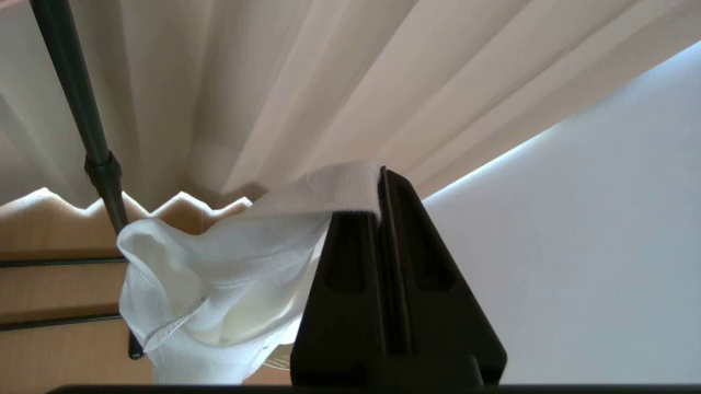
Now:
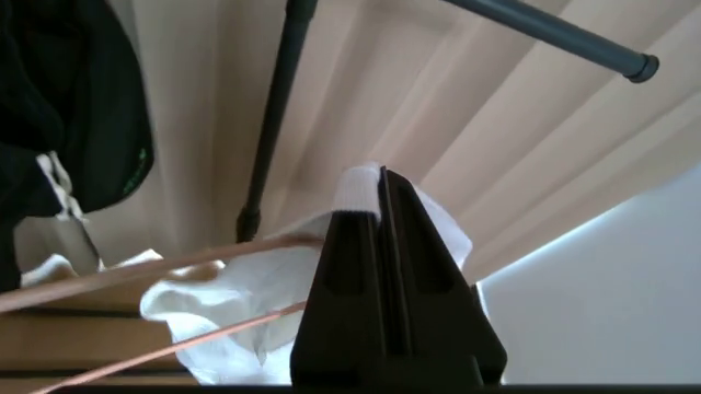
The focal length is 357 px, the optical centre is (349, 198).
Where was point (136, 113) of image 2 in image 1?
out of view
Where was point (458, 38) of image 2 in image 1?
out of view
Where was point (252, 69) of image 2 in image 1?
out of view
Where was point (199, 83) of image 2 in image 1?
out of view
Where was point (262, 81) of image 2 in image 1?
out of view
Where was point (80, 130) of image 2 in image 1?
out of view
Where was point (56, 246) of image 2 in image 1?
out of view
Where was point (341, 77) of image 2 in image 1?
out of view
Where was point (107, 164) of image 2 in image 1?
out of view
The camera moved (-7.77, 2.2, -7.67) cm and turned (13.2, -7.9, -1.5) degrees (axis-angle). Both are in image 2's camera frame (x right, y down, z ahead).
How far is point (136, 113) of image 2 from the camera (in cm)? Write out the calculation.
Match in image 1: out of view, so can't triangulate
Estimated depth ≈ 59.5 cm
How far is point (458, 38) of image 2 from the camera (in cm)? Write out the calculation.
Match in image 1: out of view, so can't triangulate
Estimated depth ≈ 55.5 cm
